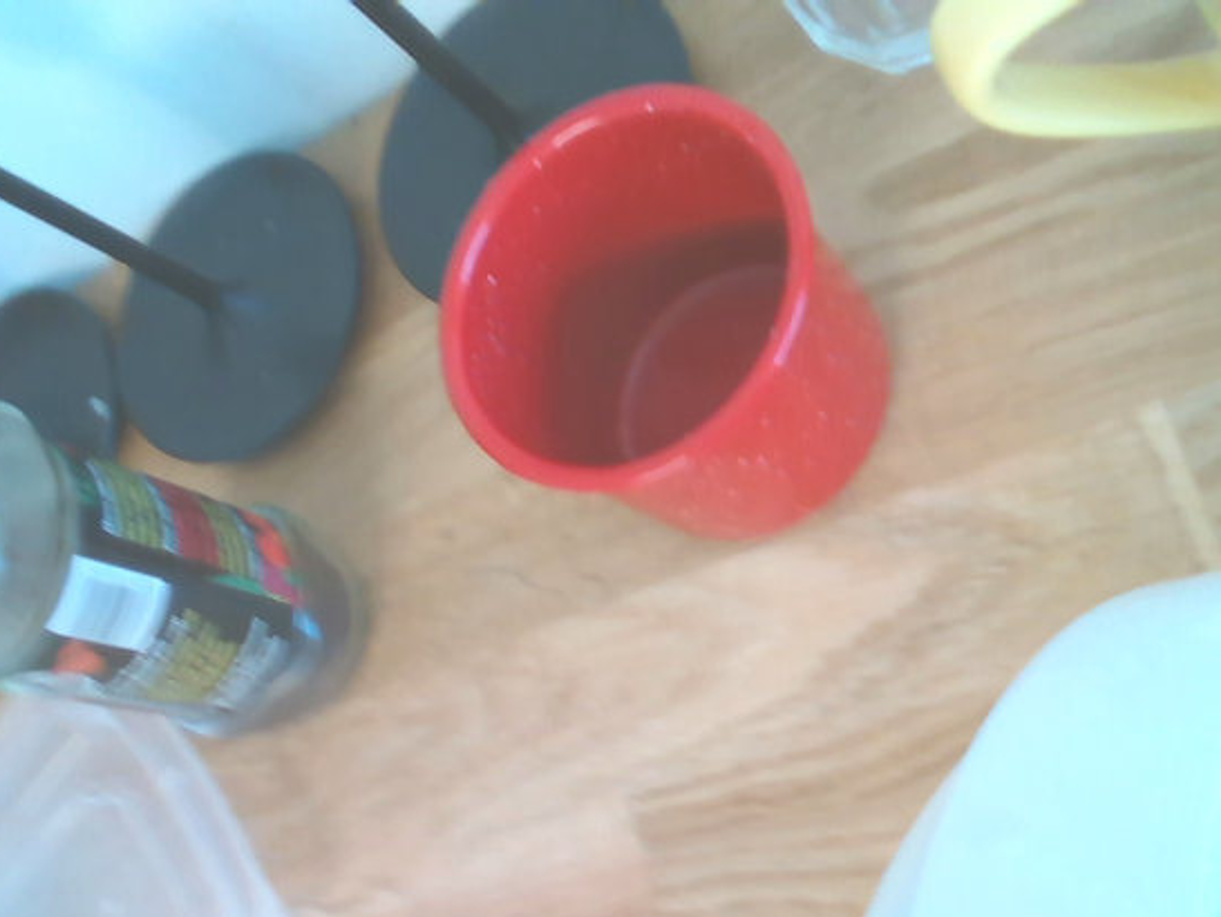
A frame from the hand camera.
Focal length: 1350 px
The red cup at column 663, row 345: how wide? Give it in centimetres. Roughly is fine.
Maybe 8 cm.

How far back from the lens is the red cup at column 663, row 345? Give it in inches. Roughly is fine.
I'd estimate 14 in.

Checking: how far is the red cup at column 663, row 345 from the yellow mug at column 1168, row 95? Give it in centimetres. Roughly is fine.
Looks like 13 cm.

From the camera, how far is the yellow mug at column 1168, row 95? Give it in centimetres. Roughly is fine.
That's 26 cm.

